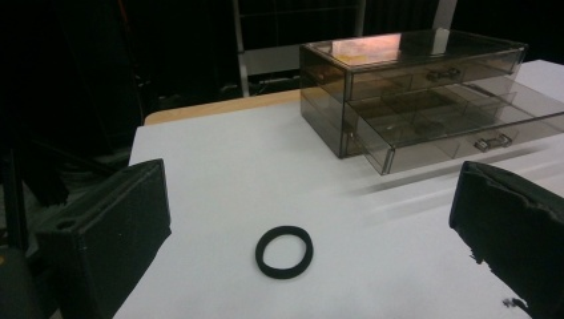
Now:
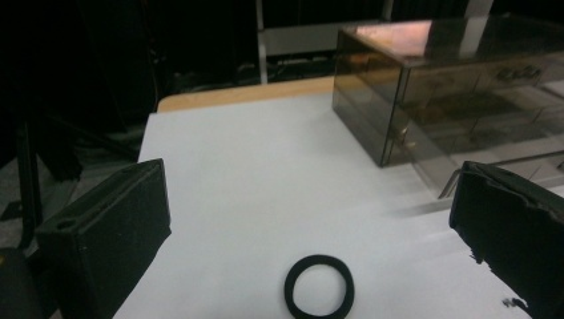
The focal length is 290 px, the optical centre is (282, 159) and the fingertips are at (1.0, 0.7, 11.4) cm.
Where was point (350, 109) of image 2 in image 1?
[315, 113]
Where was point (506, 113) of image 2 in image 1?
[439, 107]
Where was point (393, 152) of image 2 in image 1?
[349, 145]
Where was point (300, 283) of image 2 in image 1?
[270, 248]
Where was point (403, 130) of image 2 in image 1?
[355, 126]
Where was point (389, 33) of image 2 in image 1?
[338, 46]
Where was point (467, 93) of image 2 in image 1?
[405, 91]
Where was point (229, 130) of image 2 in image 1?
[210, 136]
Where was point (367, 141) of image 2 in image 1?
[329, 139]
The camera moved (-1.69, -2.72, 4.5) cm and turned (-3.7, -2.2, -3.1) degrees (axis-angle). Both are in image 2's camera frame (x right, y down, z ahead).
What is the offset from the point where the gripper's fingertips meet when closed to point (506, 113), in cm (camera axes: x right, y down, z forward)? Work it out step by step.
Same point in image 1: (439, 107)
Lens distortion: small
Corrected for the turn = (439, 107) rotated by (3.7, 2.2, 3.1) degrees = (459, 95)
Disparity in x = 459 − 506 = -47 px
Pixels from centre = 459 − 282 = 177 px
Depth = (focal length × move right − pixels from centre × move ahead) ÷ disparity = (290 × (-1.69) − 177 × 4.5) ÷ (-47) = (-490.1 − 796.5) ÷ (-47) = -1286.6 ÷ (-47) = 27.4 cm
Right of the camera ≈ 21.4 cm
Down from the camera ≈ -4.4 cm
From the fingertips = (right, down, depth) − fingertips = (21.4, -4.4, 27.4) − (1.0, 0.7, 11.4) = (20.4, -5.1, 16.0) cm
Is that point where the fingertips would close? no
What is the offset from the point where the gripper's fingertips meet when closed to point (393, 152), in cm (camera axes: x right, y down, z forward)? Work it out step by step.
Same point in image 1: (349, 145)
Lens distortion: small
Corrected for the turn = (349, 145) rotated by (3.7, 2.2, 3.1) degrees = (362, 130)
Disparity in x = 362 − 393 = -31 px
Pixels from centre = 362 − 282 = 80 px
Depth = (focal length × move right − pixels from centre × move ahead) ÷ disparity = (290 × (-1.69) − 80 × 4.5) ÷ (-31) = (-490.1 − 360) ÷ (-31) = -850.1 ÷ (-31) = 27.4 cm
Right of the camera = (x − centre x) × depth ÷ focal length = (393 − 282) × 27.4 ÷ 290 = 10.5 cm
Down from the camera = (y − centre y) × depth ÷ focal length = (152 − 159) × 27.4 ÷ 290 = -0.7 cm
From the fingertips = (right, down, depth) − fingertips = (10.5, -0.7, 27.4) − (1.0, 0.7, 11.4) = (9.5, -1.4, 16.0) cm
Is that point where the fingertips would close? no
